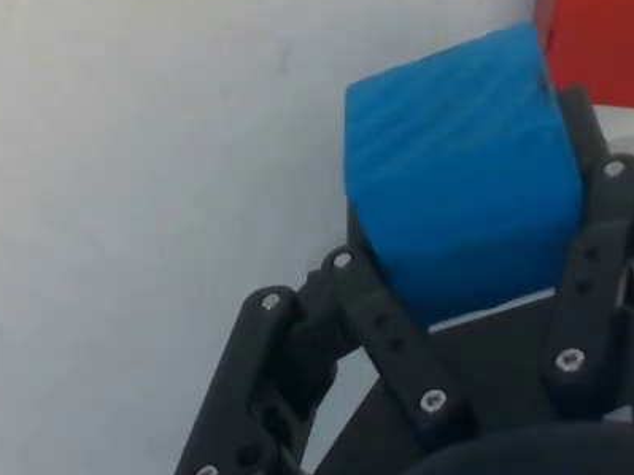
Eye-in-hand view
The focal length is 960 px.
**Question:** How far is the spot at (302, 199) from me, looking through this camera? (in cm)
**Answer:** 42.0

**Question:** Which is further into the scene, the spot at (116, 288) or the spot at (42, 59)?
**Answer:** spot at (116, 288)

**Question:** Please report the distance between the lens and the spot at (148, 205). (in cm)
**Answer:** 43.4

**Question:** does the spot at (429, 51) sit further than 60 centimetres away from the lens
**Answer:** No.

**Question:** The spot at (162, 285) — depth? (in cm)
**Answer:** 46.1

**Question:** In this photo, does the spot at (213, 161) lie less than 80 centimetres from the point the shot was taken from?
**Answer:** Yes.

